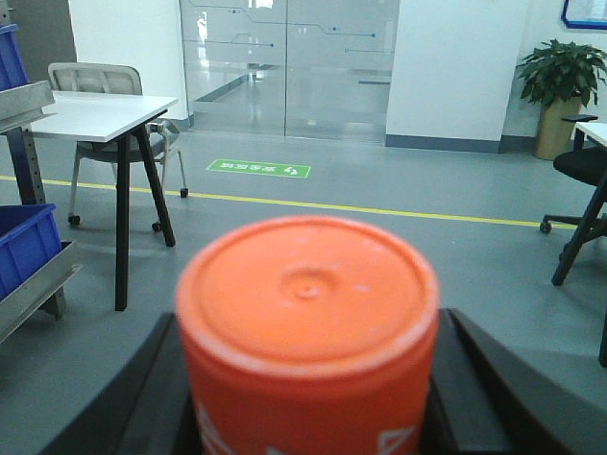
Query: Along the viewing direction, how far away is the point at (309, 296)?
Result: The camera sees the point at (309, 296) at a depth of 0.08 m.
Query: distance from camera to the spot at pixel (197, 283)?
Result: As far as I can tell, the spot at pixel (197, 283) is 0.08 m from the camera.
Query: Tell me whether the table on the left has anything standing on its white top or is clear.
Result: It looks clear.
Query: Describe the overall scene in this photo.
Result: A blurry, rounded orange-red object fills the lower middle of the view, close to the camera. Behind it is an indoor workspace with a grey floor crossed by a yellow line, white-topped tables, chairs and blue bins. Glass panels, white walls and a leafy plant are at the back.
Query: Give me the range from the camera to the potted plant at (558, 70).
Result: The potted plant at (558, 70) appears at a camera distance of 3.63 m.
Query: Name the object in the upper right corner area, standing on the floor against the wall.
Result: A leafy green potted plant.
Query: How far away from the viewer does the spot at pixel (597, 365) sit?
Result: The spot at pixel (597, 365) lies at roughly 1.72 m from the camera.
